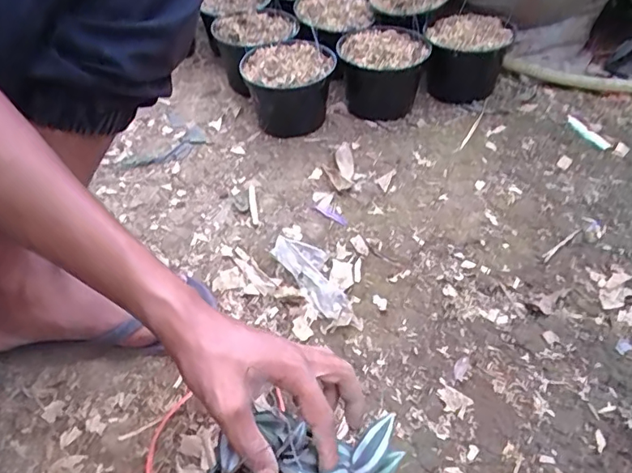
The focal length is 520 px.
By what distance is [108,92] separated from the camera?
44.3cm

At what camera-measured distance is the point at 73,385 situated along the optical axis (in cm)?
55.5

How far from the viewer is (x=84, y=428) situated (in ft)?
1.71

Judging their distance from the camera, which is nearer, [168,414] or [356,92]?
[168,414]

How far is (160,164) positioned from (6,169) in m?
0.45

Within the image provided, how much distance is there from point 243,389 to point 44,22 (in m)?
0.32

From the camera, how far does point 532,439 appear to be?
50.8cm

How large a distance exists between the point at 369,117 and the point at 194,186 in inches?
12.28

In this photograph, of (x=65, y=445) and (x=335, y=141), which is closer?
(x=65, y=445)

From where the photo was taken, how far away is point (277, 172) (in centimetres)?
78.8

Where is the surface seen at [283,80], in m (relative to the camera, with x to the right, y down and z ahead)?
(-0.049, -0.231, 0.767)

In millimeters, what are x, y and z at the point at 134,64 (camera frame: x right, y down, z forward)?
(-150, -143, 430)

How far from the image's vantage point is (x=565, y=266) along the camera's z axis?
64.2 cm

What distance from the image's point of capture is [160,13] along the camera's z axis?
1.373 ft

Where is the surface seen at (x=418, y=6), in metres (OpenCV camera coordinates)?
(0.169, -0.378, 0.853)

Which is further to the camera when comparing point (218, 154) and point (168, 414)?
point (218, 154)

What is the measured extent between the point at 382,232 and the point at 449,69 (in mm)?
318

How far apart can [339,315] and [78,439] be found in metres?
0.30

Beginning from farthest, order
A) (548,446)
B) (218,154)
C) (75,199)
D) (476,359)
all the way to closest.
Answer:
(218,154)
(476,359)
(548,446)
(75,199)

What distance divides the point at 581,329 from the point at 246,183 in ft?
1.58

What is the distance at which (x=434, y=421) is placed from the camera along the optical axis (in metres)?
0.52

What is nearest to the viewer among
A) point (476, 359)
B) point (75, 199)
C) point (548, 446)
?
point (75, 199)

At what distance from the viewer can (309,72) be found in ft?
2.59
